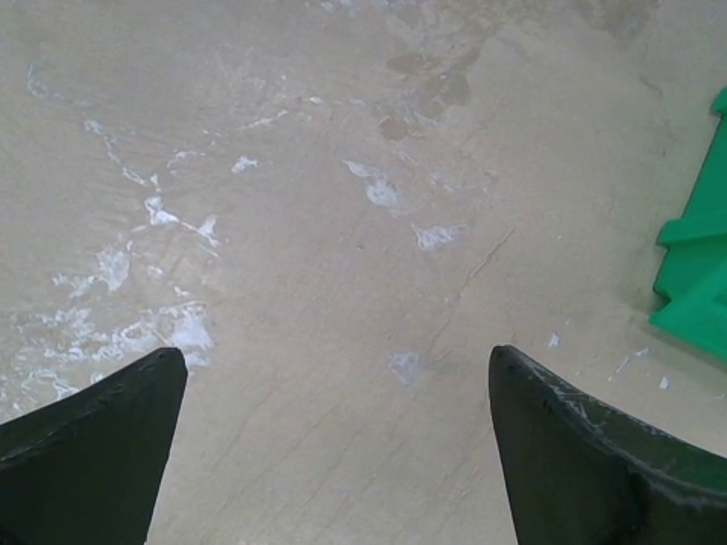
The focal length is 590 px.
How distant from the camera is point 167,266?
295 mm

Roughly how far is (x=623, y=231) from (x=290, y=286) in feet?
0.626

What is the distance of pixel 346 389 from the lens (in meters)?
0.305

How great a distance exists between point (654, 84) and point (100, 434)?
356 millimetres

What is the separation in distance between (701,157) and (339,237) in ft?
0.733

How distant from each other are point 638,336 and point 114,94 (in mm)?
310

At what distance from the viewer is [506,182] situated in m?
0.326

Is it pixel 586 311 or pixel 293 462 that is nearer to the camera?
pixel 293 462

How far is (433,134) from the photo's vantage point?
32.1 centimetres

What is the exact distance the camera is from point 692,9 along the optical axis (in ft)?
1.155

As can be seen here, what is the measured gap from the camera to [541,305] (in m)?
0.324

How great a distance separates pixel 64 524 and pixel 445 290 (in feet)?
0.809

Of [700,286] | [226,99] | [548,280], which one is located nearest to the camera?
[700,286]

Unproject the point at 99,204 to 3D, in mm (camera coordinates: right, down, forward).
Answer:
(-131, -34, 291)

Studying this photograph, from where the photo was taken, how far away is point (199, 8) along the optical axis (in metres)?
0.305

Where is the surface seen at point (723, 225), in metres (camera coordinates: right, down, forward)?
(0.176, -0.023, 0.285)

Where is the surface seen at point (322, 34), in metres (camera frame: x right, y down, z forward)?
(-0.022, -0.128, 0.315)

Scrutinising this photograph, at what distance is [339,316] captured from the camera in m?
0.307

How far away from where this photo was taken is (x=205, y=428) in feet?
0.961

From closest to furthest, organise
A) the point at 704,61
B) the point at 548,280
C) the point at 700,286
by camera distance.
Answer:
1. the point at 700,286
2. the point at 548,280
3. the point at 704,61

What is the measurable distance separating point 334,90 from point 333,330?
127 millimetres

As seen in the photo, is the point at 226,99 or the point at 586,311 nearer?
the point at 226,99

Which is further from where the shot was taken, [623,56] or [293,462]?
[623,56]
